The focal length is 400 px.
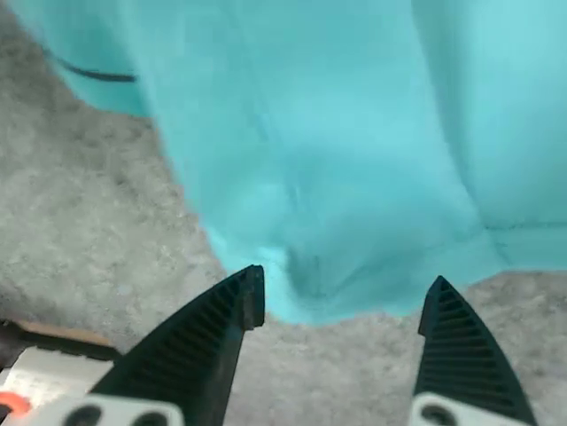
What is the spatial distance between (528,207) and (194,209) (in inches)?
4.81

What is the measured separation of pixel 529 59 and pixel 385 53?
3.9 centimetres

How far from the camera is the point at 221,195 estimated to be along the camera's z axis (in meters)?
0.153

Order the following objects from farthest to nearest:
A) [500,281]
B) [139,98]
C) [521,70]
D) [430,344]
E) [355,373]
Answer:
1. [355,373]
2. [500,281]
3. [139,98]
4. [521,70]
5. [430,344]

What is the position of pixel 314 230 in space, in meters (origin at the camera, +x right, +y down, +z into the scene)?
(0.009, 0.007, 0.156)

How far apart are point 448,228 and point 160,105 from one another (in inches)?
4.37

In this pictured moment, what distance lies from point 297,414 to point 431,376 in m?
0.174

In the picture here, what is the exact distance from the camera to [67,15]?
0.124m

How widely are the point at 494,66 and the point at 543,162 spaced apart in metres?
0.037

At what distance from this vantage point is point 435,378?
83mm

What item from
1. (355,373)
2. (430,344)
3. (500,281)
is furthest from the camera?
(355,373)

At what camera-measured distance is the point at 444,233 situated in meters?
0.149

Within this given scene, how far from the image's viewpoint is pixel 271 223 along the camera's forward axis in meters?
0.156

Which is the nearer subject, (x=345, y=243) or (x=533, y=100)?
(x=533, y=100)

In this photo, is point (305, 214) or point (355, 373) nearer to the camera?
point (305, 214)

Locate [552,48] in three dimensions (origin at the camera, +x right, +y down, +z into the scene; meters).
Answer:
(0.071, -0.045, 0.109)

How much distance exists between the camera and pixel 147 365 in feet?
0.282

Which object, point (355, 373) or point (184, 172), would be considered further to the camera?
point (355, 373)

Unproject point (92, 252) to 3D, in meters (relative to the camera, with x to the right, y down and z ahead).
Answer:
(-0.091, 0.018, 0.182)

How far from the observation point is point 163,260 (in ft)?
0.584

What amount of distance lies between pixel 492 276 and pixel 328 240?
0.065m

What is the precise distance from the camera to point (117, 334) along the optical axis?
0.705ft

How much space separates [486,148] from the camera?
0.420 ft
